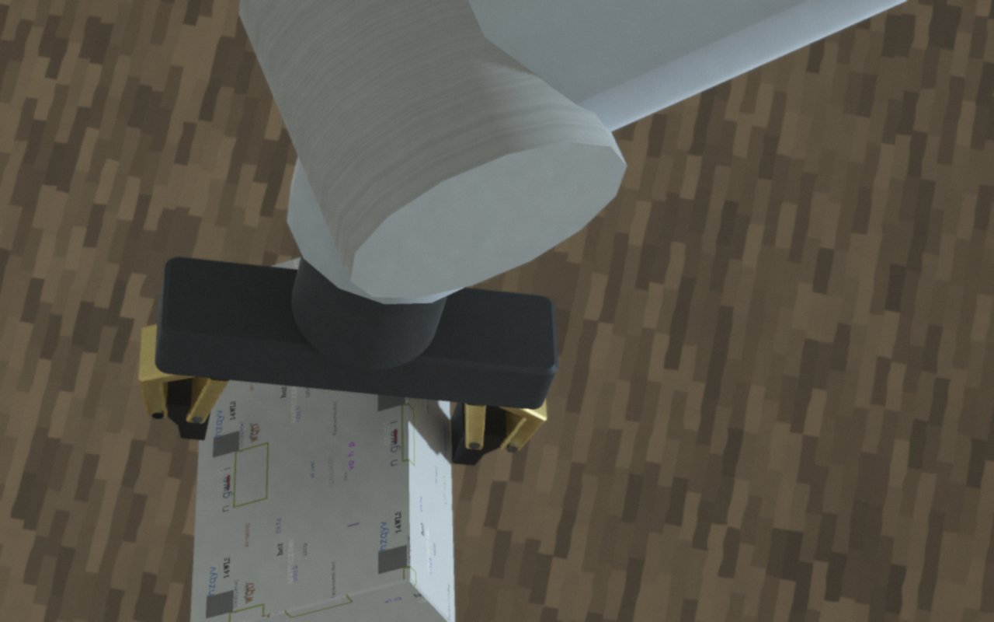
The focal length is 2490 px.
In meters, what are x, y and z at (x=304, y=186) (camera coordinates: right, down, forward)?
(-0.065, -0.042, 0.839)

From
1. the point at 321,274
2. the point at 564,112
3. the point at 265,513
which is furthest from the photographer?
the point at 265,513

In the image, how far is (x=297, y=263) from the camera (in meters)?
1.021

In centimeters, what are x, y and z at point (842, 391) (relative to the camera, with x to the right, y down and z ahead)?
(31.9, 7.4, 229.6)

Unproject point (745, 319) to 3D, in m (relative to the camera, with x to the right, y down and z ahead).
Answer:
(0.232, 0.008, 2.327)

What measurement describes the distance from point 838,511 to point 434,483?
1.348m

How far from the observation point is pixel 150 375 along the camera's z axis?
3.033 ft

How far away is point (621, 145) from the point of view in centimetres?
239.5

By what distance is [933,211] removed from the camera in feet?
7.689

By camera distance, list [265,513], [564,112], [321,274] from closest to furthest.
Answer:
[564,112], [321,274], [265,513]

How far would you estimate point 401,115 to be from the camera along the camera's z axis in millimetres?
767

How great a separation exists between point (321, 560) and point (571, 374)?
4.600 feet

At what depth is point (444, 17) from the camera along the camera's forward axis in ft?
2.541

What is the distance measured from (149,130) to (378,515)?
5.139 feet

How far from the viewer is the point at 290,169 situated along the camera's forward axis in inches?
95.28

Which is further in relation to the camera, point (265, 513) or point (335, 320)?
point (265, 513)

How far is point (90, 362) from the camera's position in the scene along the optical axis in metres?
2.375

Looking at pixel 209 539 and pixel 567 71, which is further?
pixel 209 539

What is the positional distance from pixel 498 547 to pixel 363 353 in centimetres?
140.4

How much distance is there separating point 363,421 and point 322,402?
23 mm

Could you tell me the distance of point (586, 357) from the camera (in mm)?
2330

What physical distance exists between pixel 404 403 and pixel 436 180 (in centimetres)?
21.3
